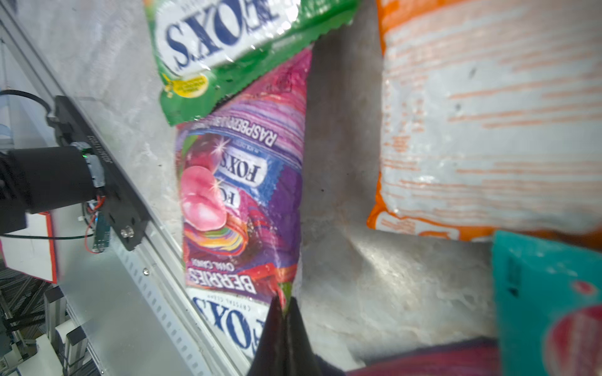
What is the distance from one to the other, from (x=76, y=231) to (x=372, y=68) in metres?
0.504

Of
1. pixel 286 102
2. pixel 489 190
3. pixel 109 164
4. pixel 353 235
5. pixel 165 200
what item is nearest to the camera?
pixel 489 190

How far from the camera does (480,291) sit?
0.318 feet

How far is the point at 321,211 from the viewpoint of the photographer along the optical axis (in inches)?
5.01

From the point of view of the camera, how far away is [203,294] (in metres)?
0.117

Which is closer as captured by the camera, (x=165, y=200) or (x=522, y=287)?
(x=522, y=287)

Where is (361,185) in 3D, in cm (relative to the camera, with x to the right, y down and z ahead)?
(4.1, -0.2, 11.1)

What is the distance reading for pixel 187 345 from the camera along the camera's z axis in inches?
9.97

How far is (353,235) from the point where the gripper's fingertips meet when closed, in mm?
54

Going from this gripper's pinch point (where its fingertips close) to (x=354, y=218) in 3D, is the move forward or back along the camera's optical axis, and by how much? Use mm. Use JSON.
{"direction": "forward", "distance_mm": 24}

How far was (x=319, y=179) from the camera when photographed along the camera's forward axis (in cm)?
12.3

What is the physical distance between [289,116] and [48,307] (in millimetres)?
836

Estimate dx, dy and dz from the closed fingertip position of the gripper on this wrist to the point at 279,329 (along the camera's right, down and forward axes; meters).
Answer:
(-0.001, -0.005, -0.022)

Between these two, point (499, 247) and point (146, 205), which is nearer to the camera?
point (499, 247)

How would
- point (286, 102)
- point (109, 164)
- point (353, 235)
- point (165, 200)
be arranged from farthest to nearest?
1. point (109, 164)
2. point (165, 200)
3. point (353, 235)
4. point (286, 102)

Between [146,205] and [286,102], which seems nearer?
[286,102]

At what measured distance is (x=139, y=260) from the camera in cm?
26.6

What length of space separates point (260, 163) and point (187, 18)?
0.285ft

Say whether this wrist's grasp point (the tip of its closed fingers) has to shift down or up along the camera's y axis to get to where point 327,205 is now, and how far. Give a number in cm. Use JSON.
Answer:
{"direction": "up", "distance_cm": 4.1}

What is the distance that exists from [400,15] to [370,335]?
15.0cm

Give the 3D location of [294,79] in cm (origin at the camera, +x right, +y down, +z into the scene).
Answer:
(0.4, -4.5, 9.3)

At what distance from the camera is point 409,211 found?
80mm

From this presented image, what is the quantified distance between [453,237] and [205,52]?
0.467 feet

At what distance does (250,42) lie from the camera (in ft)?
0.334

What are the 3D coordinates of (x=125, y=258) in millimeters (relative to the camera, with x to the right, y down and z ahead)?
(-214, 88, 285)

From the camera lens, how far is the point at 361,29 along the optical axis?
0.095 m

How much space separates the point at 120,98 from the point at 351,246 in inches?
9.65
